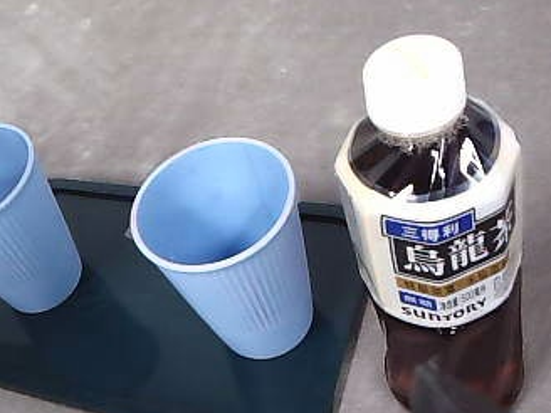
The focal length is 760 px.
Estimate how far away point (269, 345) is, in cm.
40.3
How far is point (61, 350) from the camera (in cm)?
46.6
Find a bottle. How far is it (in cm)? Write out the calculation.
Position in the image: (430, 167)
Opposite edges: (349, 221), (522, 220)
Size in pixels = √((522 - 349)² + (221 - 220)²) = 173 px
Actual size ≈ 5.9 cm
Distance from the camera = focal length × actual size / size in pixels = 760 × 5.9 / 173 = 25.9 cm
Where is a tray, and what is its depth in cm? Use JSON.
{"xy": [123, 351], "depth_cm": 45.0}
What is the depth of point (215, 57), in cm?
60.3
